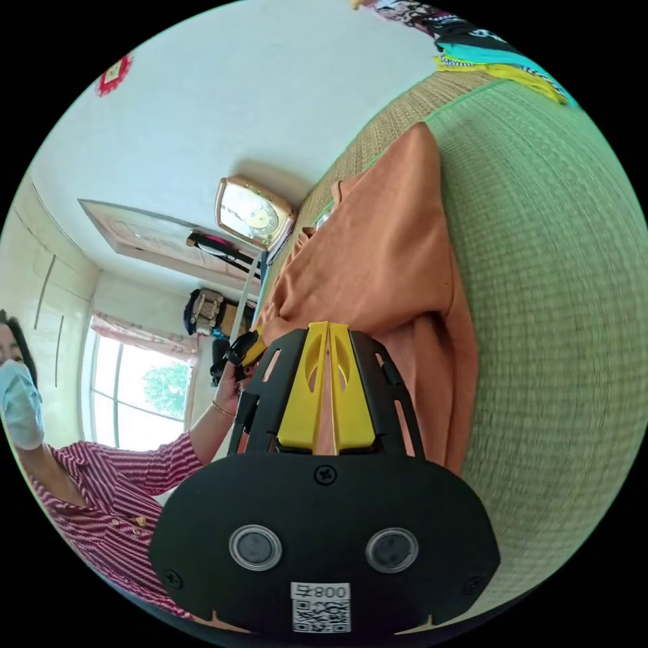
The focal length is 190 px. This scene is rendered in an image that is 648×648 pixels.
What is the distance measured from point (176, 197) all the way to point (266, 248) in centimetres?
57.6

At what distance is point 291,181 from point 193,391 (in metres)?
2.54

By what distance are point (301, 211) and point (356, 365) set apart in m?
0.77

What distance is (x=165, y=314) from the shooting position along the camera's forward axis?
193.5 cm

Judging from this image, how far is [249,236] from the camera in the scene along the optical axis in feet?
2.84

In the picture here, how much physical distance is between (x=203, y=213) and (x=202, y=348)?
1.87 metres

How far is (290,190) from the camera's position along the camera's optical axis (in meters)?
0.63

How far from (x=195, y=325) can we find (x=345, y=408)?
198.7 cm

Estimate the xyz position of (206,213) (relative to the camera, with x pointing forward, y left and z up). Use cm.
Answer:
(75.7, 59.8, 61.7)

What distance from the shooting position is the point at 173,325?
1.99 meters

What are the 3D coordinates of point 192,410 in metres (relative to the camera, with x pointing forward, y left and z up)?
(2.025, 1.711, -1.043)

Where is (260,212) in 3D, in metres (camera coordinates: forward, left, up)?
(0.709, 0.271, 0.530)

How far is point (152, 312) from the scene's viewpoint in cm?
185.0

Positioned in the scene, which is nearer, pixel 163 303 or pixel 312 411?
pixel 312 411

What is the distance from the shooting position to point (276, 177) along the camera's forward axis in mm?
573

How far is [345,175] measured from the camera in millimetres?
376

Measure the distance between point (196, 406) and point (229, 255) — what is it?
2.10 m

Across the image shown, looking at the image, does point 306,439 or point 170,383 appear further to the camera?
point 170,383

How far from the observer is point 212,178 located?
552mm

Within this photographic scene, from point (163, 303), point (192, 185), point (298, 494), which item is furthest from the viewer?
point (163, 303)

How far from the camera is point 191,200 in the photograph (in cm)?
66.0

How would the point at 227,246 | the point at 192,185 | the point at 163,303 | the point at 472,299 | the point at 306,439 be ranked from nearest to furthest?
the point at 306,439, the point at 472,299, the point at 192,185, the point at 227,246, the point at 163,303

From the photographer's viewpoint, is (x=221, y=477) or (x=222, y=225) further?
(x=222, y=225)
